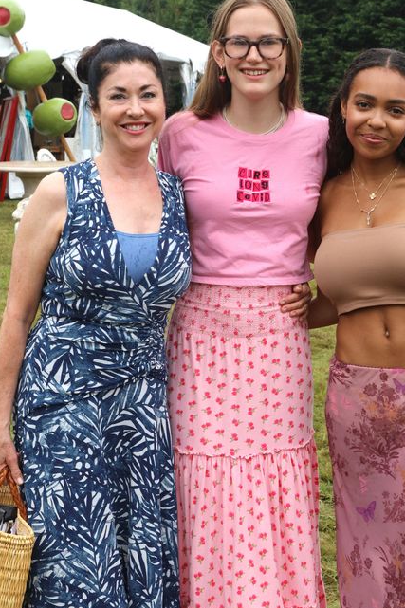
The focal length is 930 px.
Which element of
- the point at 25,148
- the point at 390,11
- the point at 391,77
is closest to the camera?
the point at 391,77

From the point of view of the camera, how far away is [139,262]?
7.52 feet

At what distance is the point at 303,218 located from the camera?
8.18ft

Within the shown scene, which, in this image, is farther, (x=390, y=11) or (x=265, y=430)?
(x=390, y=11)

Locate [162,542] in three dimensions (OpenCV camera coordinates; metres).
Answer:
(-0.11, 0.63, 2.46)

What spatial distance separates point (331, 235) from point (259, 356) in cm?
37

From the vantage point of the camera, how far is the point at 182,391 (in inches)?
99.3

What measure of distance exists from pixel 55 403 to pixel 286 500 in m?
0.68

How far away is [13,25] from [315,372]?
28.2 ft

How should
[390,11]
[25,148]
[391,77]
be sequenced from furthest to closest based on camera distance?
1. [390,11]
2. [25,148]
3. [391,77]

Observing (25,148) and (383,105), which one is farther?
(25,148)

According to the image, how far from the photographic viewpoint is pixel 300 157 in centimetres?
251

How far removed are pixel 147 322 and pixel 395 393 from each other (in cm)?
64

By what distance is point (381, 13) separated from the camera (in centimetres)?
3423

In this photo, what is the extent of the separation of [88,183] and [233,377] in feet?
2.09

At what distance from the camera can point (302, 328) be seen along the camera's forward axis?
2.53 metres

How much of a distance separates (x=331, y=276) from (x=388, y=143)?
354 mm

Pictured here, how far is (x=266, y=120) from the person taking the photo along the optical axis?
2534mm

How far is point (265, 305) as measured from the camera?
247 centimetres

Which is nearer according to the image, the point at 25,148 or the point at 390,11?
the point at 25,148

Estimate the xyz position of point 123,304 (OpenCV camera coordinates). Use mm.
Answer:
(-194, 0, 2285)

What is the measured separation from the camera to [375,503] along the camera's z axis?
7.69ft

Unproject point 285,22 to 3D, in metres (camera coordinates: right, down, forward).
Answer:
(0.22, -0.75, 2.46)
